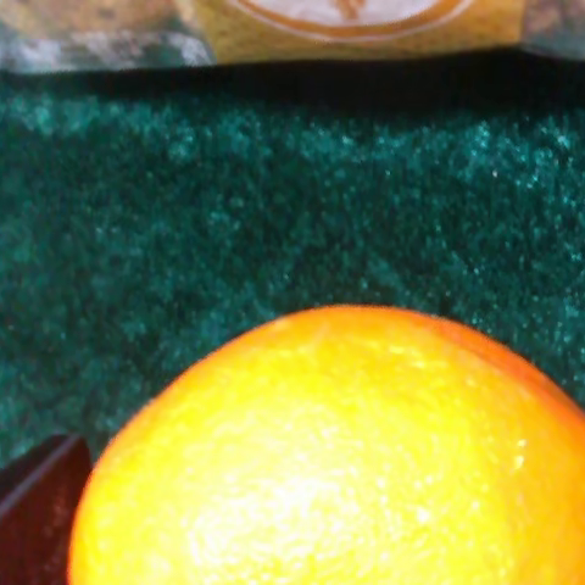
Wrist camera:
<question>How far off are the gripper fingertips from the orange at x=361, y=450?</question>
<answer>4.5cm away.</answer>
